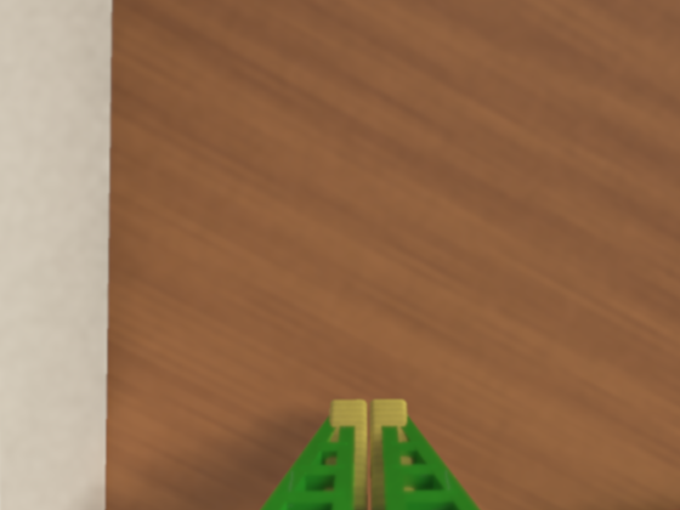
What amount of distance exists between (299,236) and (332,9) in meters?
0.046

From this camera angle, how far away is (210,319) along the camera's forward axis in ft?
0.564

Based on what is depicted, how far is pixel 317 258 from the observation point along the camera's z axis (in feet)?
0.550

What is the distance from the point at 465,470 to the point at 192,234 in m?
0.082

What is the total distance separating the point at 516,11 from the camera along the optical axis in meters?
0.153

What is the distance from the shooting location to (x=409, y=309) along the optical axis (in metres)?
0.171

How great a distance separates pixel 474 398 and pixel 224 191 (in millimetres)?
72

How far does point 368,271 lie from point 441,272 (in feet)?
0.051

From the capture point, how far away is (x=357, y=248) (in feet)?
0.548

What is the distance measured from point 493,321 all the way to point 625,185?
0.040m

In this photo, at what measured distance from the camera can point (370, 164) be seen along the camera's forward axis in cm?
16.2

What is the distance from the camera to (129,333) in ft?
0.568

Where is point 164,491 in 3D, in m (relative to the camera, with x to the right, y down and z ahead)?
(-0.041, 0.055, 0.184)

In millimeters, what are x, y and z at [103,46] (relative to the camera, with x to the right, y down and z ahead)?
(-45, -40, 151)

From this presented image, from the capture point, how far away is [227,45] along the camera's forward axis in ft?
0.513

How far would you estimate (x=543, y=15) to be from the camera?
0.504ft

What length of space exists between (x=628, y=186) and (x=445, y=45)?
4.8 centimetres

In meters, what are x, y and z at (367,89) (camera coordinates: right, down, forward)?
(0.005, -0.033, 0.158)
